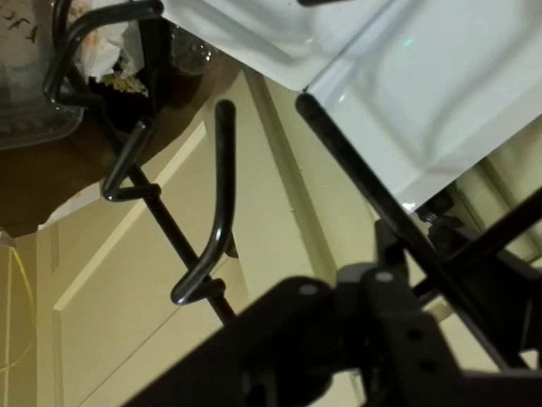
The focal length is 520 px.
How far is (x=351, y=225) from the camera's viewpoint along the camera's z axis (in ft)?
1.503

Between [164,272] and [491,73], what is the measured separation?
700 mm

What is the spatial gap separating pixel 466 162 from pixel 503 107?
0.047 meters

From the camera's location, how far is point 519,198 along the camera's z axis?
0.346 metres

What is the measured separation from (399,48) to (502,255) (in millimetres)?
243

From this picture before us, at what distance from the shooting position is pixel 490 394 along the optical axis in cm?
8.6

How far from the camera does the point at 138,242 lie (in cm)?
100.8

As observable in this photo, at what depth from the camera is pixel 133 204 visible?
1.066 meters

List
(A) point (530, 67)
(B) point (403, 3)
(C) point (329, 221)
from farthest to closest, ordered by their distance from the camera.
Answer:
(C) point (329, 221)
(B) point (403, 3)
(A) point (530, 67)

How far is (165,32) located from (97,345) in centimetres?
73.3

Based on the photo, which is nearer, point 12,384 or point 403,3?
point 403,3

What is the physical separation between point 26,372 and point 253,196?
929 mm

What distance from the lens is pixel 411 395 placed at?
78 mm

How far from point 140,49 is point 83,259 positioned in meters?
0.804

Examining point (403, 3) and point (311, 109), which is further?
point (403, 3)

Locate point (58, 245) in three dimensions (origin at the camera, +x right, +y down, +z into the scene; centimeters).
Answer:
(-51.3, 10.3, 133.8)

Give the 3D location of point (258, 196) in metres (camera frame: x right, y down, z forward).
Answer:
(-0.012, -0.008, 0.537)

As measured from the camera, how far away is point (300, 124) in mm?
542

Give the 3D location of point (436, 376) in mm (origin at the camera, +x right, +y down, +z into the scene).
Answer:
(27, 29, 83)

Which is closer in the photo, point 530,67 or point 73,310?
point 530,67

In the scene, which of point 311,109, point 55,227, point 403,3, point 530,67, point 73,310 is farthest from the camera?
point 55,227

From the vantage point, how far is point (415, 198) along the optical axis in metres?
0.357

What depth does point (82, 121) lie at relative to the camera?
1.884ft
